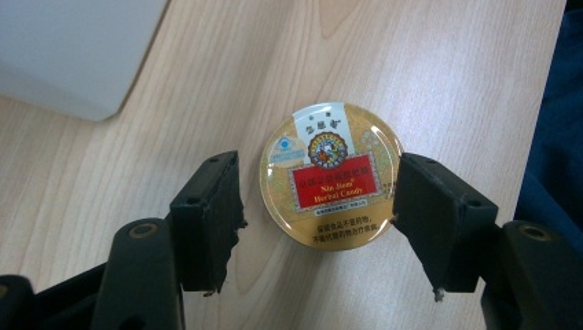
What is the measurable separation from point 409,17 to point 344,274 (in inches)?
5.75

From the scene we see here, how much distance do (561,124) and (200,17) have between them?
0.748 feet

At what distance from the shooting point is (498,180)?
0.512 ft

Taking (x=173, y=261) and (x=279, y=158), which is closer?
(x=173, y=261)

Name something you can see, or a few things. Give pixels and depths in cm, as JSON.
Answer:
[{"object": "round gold candy tin", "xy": [330, 178], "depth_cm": 13.6}]

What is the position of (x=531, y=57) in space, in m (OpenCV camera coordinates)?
(0.133, -0.059, 0.162)

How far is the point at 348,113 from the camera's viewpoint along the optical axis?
139mm

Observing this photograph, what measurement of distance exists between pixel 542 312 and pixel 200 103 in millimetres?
160

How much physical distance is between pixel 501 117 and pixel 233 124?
0.477 feet

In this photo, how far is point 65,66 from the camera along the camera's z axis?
0.120 metres

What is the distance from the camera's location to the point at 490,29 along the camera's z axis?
165 millimetres

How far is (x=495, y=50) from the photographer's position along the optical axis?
0.536 feet

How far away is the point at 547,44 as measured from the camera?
6.41 inches

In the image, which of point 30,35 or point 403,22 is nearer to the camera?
point 30,35

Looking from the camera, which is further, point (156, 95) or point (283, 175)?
point (156, 95)

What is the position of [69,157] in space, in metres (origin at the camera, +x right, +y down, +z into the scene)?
(-0.123, -0.004, 0.165)

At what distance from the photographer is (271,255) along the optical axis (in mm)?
156

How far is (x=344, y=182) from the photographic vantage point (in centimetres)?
13.6
